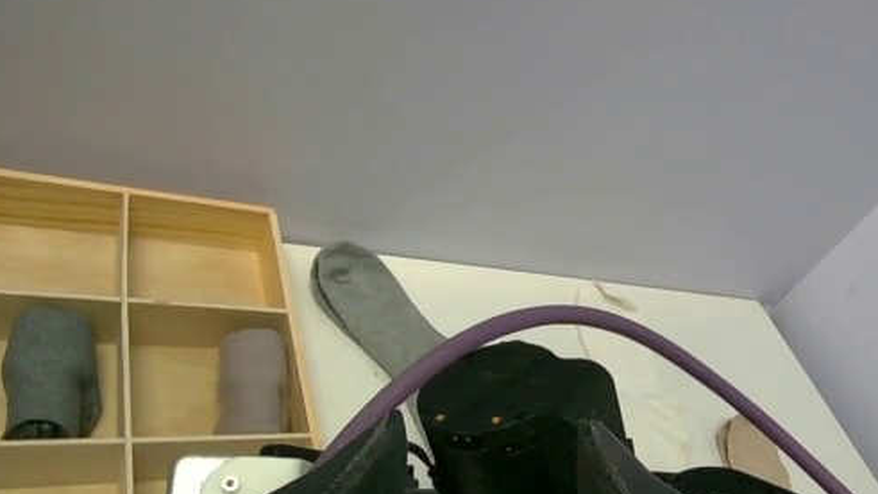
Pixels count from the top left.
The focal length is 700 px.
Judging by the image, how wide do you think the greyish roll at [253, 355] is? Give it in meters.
roughly 0.045 m

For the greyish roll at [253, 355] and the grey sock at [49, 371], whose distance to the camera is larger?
The greyish roll is the more distant one.

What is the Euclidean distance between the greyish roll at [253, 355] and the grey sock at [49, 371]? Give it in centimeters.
Straight line: 12.0 cm.

